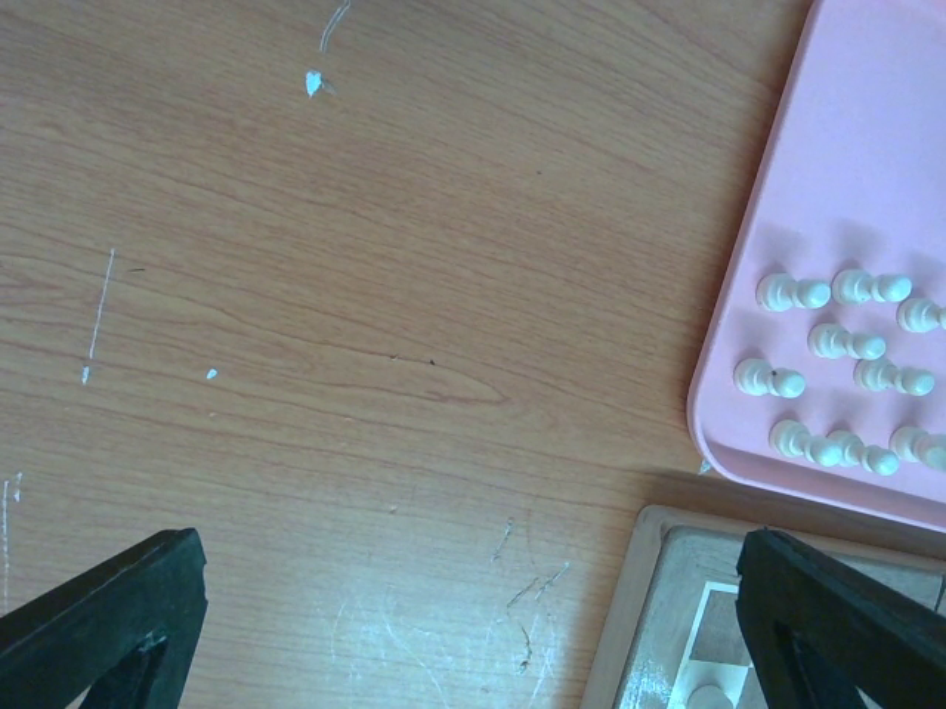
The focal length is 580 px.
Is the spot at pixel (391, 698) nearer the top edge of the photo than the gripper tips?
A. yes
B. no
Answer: B.
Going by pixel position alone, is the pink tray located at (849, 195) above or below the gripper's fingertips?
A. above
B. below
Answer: A.
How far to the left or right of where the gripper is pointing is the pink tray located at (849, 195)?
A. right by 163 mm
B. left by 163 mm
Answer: A.
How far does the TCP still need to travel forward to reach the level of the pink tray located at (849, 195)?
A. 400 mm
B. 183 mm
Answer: B.
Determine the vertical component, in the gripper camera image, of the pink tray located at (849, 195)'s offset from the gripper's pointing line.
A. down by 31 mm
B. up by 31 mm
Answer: B.
